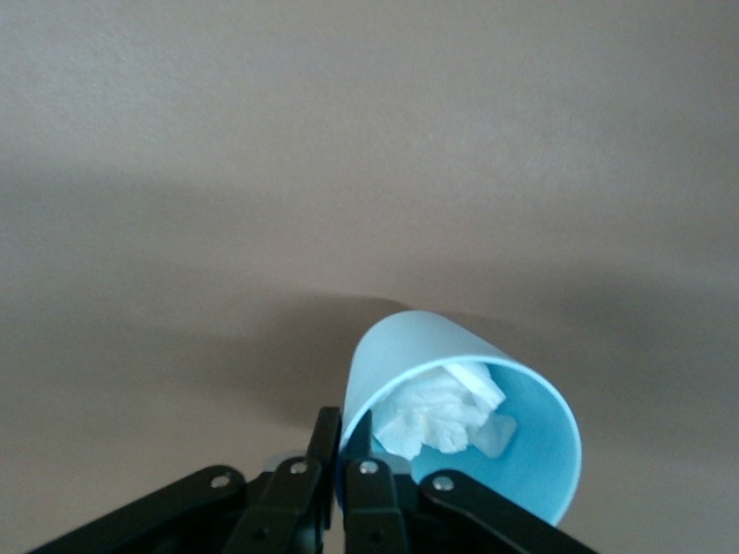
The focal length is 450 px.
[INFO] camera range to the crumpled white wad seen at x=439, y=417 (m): 0.185
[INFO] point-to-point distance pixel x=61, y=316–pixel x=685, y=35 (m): 0.328
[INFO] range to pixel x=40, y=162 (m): 0.203
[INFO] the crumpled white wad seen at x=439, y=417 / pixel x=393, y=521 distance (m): 0.098
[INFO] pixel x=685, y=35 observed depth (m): 0.207
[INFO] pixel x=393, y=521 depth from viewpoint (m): 0.090
